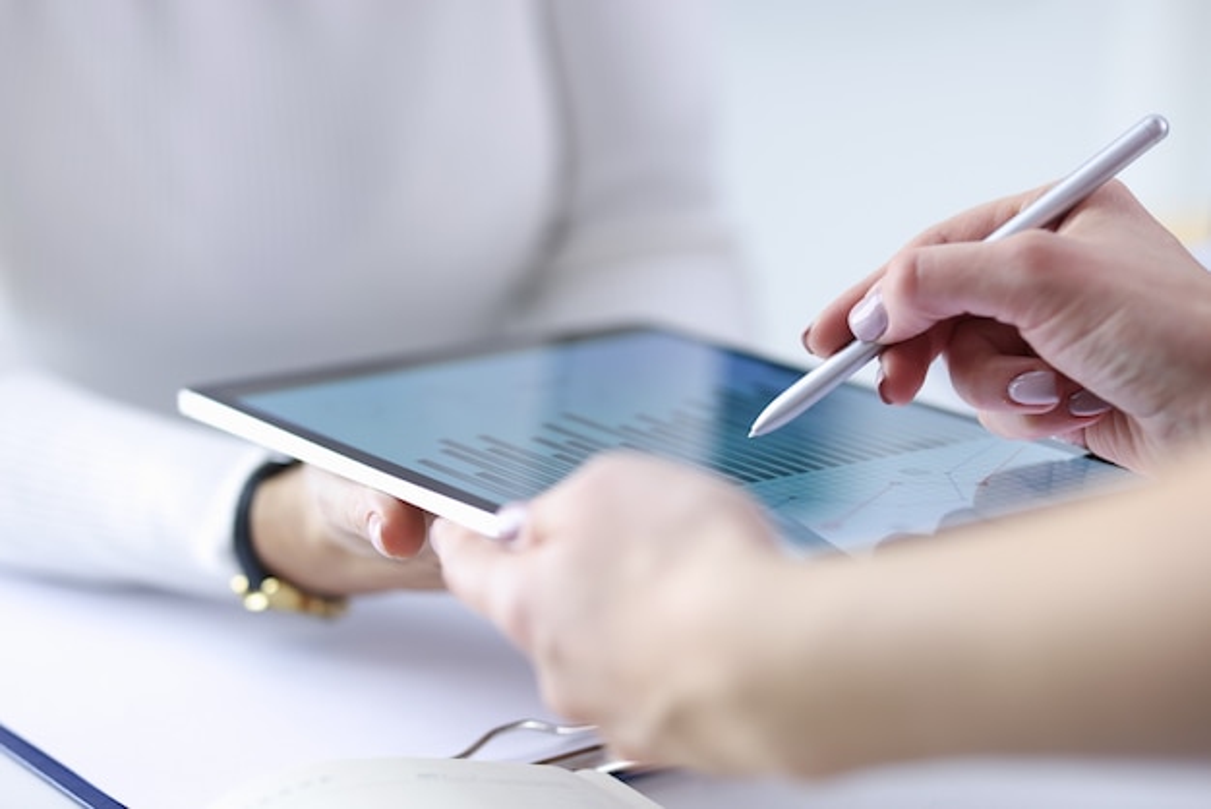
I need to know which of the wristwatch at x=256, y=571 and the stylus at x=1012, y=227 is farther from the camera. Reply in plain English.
Of the wristwatch at x=256, y=571 and the stylus at x=1012, y=227, the one with the larger depth is the wristwatch.
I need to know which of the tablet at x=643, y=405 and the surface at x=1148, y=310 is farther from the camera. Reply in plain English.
Of the tablet at x=643, y=405 and the surface at x=1148, y=310, the one with the larger depth is the tablet at x=643, y=405.
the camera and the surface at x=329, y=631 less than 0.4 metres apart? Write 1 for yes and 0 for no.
0
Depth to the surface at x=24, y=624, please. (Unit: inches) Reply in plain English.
Seen from the camera, the surface at x=24, y=624 lies at a depth of 31.0 inches.
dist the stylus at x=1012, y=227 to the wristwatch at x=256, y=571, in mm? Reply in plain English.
Measured in 3D, the distance from the stylus at x=1012, y=227 to the wristwatch at x=256, y=571 is 265 millimetres.
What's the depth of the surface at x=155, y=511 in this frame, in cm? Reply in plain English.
From the lens, the surface at x=155, y=511 is about 83.0 centimetres away.
